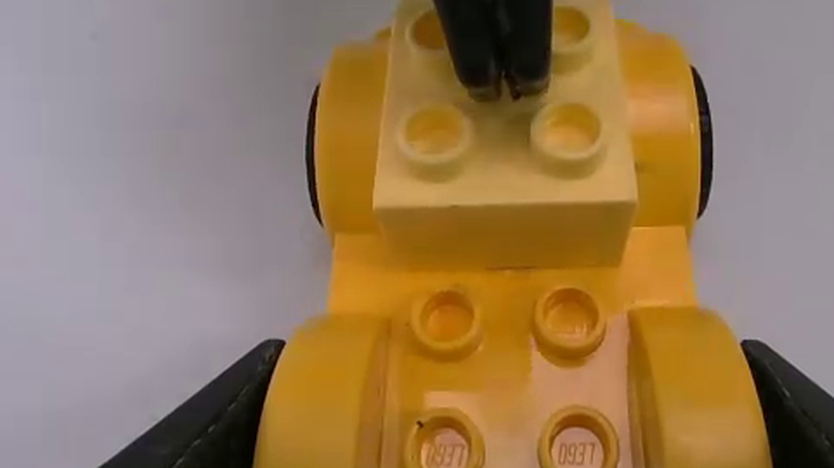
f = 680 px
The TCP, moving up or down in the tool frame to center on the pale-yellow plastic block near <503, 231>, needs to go 2.3 cm up.
